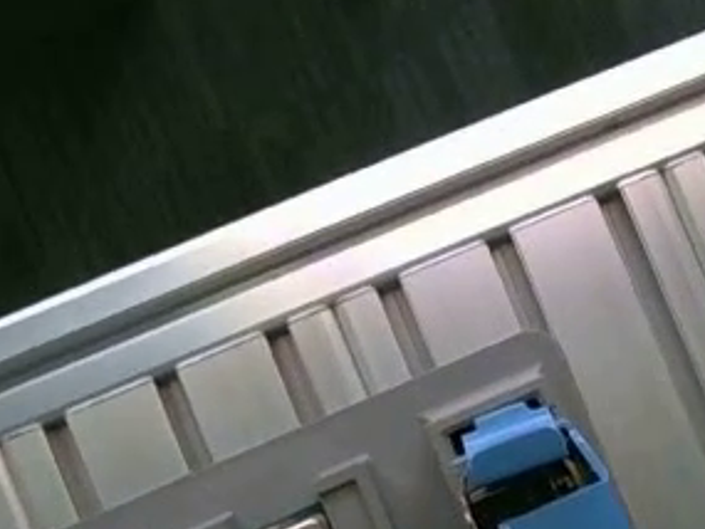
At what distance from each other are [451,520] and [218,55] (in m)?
0.964

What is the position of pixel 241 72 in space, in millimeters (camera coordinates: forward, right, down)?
(1190, -124, -221)

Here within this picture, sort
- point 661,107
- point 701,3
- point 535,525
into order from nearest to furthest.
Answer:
point 535,525
point 661,107
point 701,3

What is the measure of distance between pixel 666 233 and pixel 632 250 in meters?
0.013

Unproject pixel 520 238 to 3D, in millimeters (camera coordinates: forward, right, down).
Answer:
(322, 56, -9)

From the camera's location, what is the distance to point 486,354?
314 millimetres

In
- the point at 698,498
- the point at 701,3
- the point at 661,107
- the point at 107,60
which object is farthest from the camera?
the point at 107,60

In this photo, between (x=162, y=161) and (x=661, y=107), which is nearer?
(x=661, y=107)

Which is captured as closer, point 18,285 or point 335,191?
point 335,191

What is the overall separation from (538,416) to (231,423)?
0.595 feet

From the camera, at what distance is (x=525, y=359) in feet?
1.023

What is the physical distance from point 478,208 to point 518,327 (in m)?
0.042

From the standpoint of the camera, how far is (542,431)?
6.12 inches

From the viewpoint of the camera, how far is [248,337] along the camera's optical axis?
332 millimetres

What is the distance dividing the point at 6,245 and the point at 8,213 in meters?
0.037

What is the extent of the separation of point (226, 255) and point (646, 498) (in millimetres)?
160

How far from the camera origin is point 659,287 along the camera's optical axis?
314 mm

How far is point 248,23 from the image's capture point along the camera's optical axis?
3.931 feet

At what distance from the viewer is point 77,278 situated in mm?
1181

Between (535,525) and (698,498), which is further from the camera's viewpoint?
(698,498)

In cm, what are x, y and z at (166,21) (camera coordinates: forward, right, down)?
(121.1, -21.1, -28.2)

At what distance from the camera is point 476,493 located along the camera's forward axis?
0.165 m

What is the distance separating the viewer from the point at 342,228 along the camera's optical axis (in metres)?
0.336
